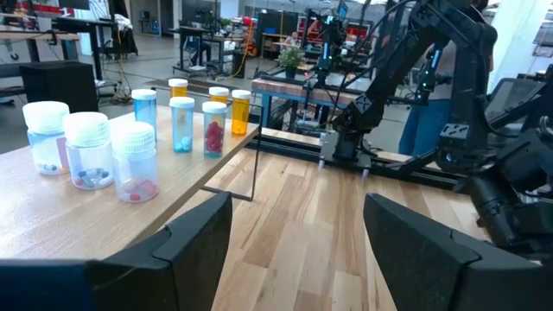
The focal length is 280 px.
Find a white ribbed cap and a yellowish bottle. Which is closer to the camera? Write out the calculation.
White ribbed cap: at (183, 103), depth: about 31.5 cm
Yellowish bottle: at (240, 95), depth: about 38.9 cm
Comparison: 31.5 < 38.9
Closer: white ribbed cap
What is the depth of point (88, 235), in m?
0.191
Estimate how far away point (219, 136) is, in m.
0.326
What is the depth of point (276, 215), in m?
0.486
